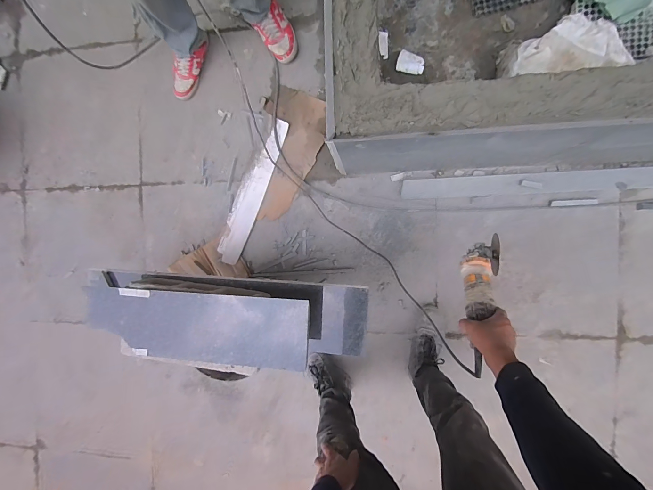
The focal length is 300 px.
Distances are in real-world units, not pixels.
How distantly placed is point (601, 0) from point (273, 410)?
2.066 m

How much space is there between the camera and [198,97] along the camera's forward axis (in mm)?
1294

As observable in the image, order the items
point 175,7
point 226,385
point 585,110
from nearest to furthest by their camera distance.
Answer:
point 585,110, point 175,7, point 226,385

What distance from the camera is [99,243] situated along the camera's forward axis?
55.78 inches

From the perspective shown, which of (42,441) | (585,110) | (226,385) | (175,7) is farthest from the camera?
(42,441)

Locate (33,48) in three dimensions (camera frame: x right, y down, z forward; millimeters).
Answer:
(-1437, -965, 1491)

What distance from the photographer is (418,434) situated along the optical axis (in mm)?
1208

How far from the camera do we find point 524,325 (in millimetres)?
1151

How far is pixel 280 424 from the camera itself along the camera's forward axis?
4.311 ft

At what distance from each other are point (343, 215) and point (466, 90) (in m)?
0.596

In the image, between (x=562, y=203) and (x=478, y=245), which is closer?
(x=478, y=245)

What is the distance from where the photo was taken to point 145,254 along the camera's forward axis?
1394 mm

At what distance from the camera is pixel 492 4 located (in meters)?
1.265

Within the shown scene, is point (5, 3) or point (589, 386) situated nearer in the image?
point (589, 386)

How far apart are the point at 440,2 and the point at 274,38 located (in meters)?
0.745

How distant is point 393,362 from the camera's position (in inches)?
47.66

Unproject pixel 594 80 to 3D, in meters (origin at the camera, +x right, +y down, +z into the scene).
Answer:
(0.602, -0.370, 0.683)

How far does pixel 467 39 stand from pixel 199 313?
148.8 cm

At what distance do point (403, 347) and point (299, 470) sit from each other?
0.694 metres

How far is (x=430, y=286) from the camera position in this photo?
117.7cm

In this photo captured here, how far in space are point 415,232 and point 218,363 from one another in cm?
81.3

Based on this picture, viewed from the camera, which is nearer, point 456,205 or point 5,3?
point 456,205

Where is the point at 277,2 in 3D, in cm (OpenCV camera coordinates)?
(-19.6, -96.4, 120.9)
